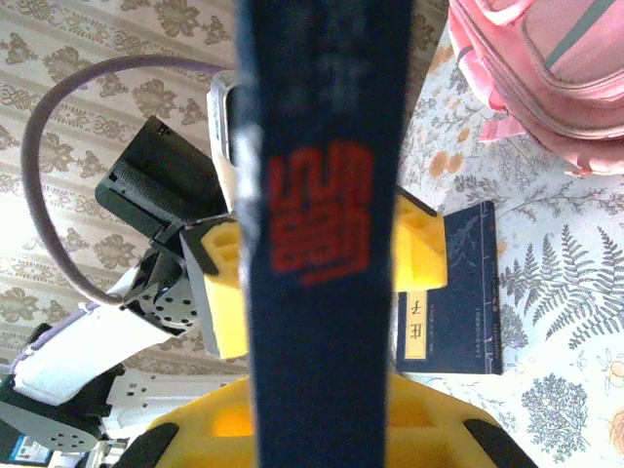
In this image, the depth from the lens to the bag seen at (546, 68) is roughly 10.9 inches.
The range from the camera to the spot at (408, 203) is 7.9 inches.
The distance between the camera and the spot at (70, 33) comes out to 23.5 inches.
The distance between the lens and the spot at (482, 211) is 16.7 inches.
